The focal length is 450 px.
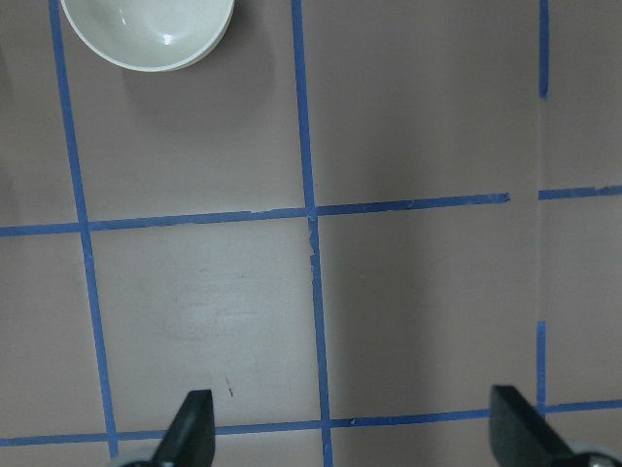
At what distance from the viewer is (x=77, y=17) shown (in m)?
0.42

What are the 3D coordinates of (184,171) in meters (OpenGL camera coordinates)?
(-0.135, 0.067, -0.472)

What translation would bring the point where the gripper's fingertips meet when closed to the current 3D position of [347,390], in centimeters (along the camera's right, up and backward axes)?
(2.5, -11.6, -34.5)

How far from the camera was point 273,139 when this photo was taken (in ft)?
1.53

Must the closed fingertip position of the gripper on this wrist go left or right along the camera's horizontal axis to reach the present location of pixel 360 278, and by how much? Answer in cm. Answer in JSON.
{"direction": "right", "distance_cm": 3.8}

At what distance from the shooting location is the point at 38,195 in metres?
0.47

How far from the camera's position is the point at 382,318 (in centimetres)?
49.3

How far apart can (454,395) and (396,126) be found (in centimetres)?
30.3

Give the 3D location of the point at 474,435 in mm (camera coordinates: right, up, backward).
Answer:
(183, -227, -512)

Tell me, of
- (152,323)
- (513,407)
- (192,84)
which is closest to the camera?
(513,407)

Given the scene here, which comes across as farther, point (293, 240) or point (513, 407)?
point (293, 240)

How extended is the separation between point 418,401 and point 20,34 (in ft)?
1.88

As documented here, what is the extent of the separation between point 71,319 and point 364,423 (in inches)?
13.61

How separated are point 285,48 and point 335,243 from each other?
20.6 cm

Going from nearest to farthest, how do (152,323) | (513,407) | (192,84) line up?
(513,407)
(192,84)
(152,323)

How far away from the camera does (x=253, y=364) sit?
1.643 ft

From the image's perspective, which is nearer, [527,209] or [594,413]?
[527,209]

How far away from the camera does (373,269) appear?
1.593ft

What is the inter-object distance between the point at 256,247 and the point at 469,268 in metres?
0.23

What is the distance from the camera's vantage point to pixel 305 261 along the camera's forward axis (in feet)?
1.59

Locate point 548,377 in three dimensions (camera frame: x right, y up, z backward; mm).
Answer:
(262, -159, -502)

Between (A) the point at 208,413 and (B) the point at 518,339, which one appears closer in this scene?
(A) the point at 208,413

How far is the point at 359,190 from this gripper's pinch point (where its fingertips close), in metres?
0.33

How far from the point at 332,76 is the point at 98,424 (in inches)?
18.21

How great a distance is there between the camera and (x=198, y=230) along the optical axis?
0.48m

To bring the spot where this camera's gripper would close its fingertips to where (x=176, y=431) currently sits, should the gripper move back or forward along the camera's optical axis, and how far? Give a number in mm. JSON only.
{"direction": "back", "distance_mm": 41}

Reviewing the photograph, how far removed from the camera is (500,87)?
458mm
